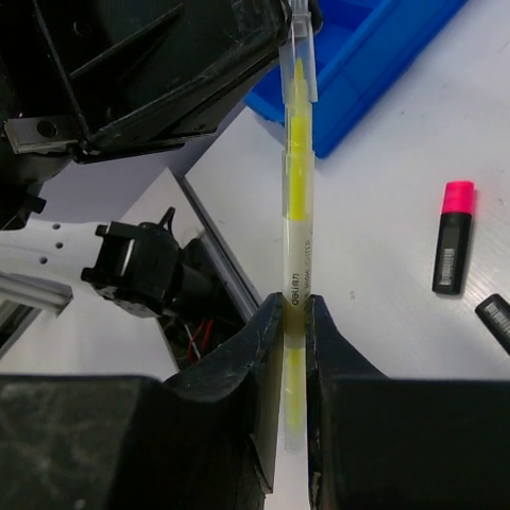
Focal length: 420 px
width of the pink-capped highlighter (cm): 3
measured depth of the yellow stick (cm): 13
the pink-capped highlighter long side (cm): 11
